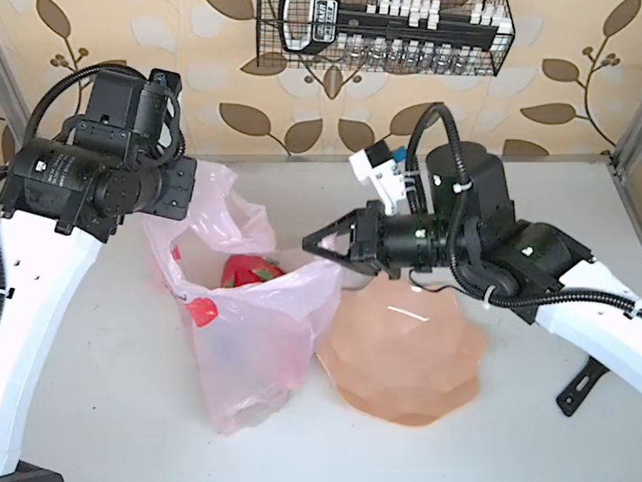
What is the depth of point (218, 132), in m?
1.22
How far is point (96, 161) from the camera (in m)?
0.46
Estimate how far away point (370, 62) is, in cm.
90.4
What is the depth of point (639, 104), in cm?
115.9
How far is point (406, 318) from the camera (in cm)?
96.8
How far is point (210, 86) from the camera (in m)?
1.13
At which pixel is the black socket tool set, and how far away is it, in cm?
(312, 14), 85.0 cm
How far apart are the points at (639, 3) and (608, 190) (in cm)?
36.0
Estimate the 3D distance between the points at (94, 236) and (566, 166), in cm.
101.5
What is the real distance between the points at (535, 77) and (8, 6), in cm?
92.0
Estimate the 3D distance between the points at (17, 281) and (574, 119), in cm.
108.4
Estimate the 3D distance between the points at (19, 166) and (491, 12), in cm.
64.3
